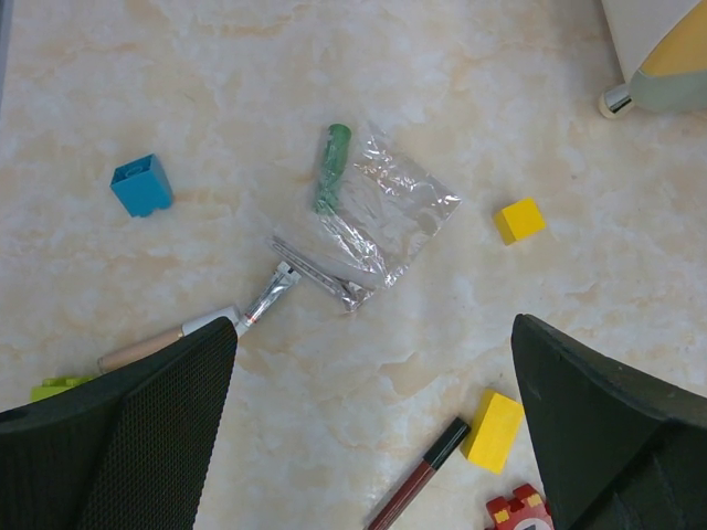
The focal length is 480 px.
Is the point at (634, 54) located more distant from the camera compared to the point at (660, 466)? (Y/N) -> Y
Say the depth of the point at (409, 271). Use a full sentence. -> Seen from the camera, the point at (409, 271) lies at a depth of 36.1 cm.
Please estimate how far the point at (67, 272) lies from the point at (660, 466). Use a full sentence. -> Measured in 3D, the distance from the point at (67, 272) to the point at (660, 466) is 39.7 cm.
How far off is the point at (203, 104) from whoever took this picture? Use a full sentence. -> As far as I can tell, the point at (203, 104) is 38.3 cm from the camera.
